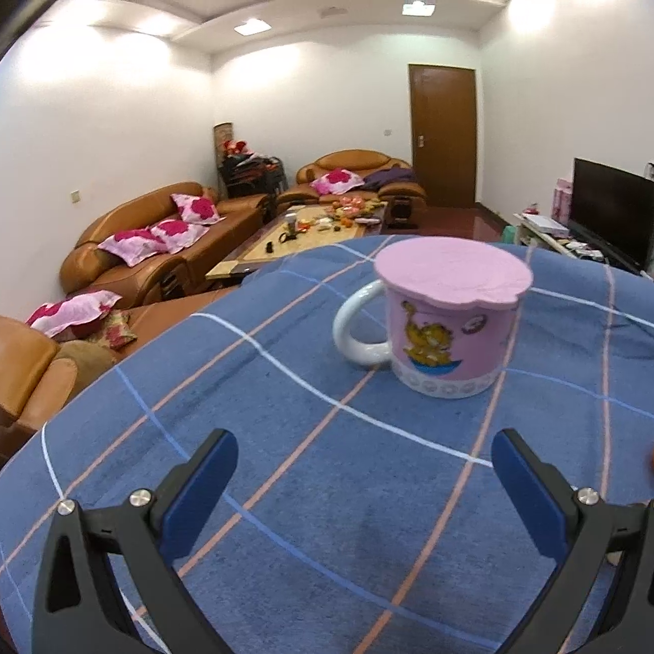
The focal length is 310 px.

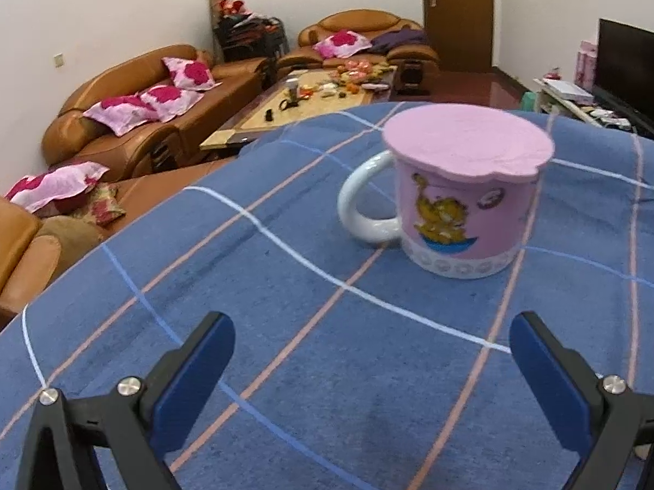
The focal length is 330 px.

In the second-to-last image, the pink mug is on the right.
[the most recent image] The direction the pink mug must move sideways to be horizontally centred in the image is left.
